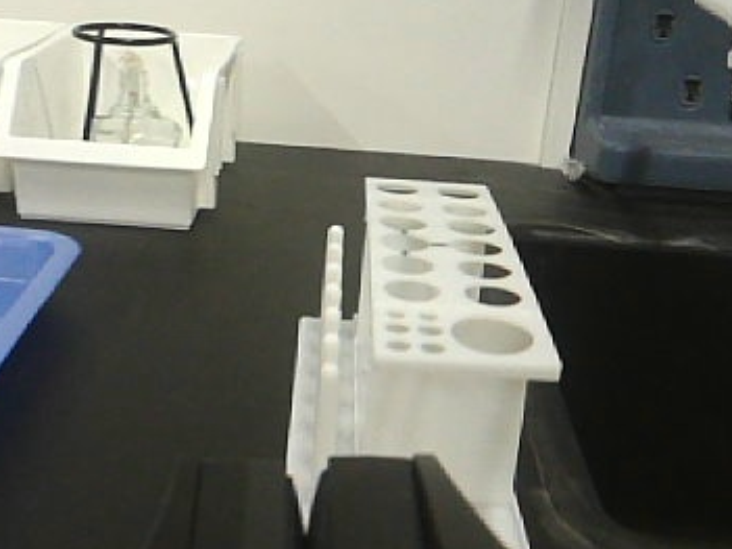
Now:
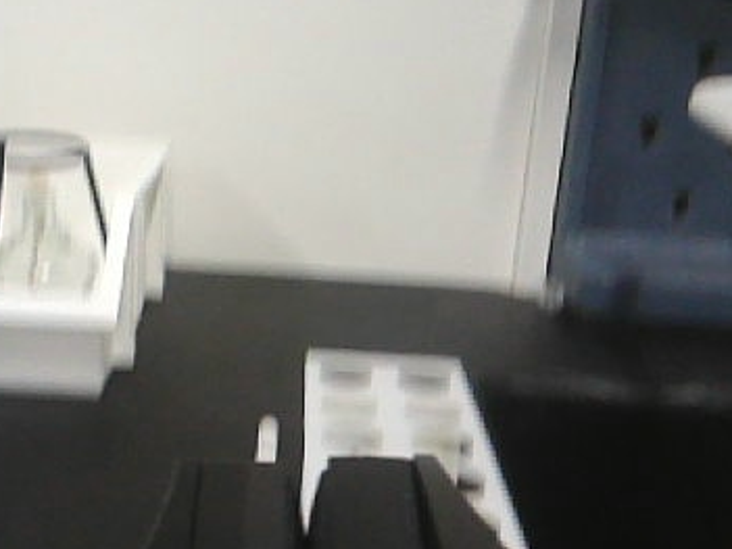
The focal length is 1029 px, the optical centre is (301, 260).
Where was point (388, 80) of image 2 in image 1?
out of view
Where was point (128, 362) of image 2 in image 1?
[211, 203]
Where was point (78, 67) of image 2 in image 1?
out of view
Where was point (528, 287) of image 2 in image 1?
[554, 158]
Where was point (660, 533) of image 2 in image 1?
[656, 363]
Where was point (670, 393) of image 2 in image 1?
[668, 243]
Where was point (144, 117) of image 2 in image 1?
[218, 12]
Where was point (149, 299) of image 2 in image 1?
[225, 161]
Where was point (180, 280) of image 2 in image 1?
[249, 149]
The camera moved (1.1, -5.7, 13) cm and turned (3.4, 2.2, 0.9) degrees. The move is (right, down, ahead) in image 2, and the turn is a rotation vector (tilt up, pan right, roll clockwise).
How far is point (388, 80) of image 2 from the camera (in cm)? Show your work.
In image 1: out of view, so can't triangulate
Estimated depth ≈ 83.8 cm
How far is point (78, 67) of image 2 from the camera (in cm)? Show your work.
In image 1: out of view, so can't triangulate
Estimated depth ≈ 84.4 cm
